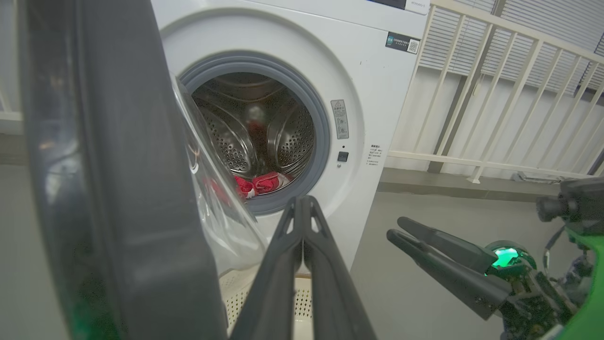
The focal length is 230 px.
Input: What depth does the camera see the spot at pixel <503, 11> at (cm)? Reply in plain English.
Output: The range from the camera to the spot at pixel <503, 11> is 116.8 centimetres.
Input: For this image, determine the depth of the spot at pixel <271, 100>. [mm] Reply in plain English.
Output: Relative to the camera, the spot at pixel <271, 100> sits at a depth of 756 millimetres.
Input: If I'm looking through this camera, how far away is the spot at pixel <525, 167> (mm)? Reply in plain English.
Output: The camera is separated from the spot at pixel <525, 167> by 1633 millimetres.
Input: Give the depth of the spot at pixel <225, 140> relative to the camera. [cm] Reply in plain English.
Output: The range from the camera to the spot at pixel <225, 140> is 80.7 centimetres.
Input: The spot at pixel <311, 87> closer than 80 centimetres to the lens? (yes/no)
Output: Yes
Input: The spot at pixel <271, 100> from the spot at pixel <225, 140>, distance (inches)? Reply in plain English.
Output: Between the spot at pixel <271, 100> and the spot at pixel <225, 140>, the distance is 8.6 inches.
